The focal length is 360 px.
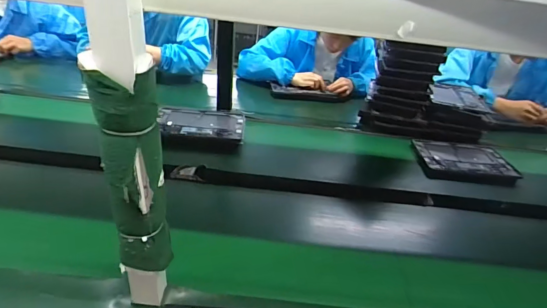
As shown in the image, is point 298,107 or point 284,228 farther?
point 298,107

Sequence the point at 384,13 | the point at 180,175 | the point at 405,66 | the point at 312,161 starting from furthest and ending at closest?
1. the point at 312,161
2. the point at 405,66
3. the point at 180,175
4. the point at 384,13

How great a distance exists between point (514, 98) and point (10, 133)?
1.872m

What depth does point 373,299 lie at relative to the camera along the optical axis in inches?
24.80

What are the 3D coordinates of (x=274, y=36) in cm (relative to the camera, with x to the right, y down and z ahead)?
(0.5, -47.8, 146.3)

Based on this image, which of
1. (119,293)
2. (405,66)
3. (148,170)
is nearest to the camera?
(148,170)

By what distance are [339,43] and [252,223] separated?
2.466ft

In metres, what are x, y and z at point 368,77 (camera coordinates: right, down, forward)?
(0.381, -0.307, 1.435)

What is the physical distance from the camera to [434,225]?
1.418 m

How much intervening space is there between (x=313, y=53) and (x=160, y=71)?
0.616 metres

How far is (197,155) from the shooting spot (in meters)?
1.123

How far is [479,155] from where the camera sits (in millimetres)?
1088

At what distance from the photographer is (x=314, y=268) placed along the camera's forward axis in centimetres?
71.3

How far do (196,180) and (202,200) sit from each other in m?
0.297

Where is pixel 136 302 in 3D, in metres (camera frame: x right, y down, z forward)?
(-0.202, 0.220, 0.530)

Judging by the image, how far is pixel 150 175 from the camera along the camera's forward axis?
412 mm

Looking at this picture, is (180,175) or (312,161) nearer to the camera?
(180,175)

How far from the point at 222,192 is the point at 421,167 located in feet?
1.990

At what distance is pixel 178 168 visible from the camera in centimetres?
86.8

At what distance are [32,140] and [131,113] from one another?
3.458 feet

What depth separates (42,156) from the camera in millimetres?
990

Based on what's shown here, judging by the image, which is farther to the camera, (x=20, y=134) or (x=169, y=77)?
(x=169, y=77)

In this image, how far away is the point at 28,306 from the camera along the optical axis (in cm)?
52.6
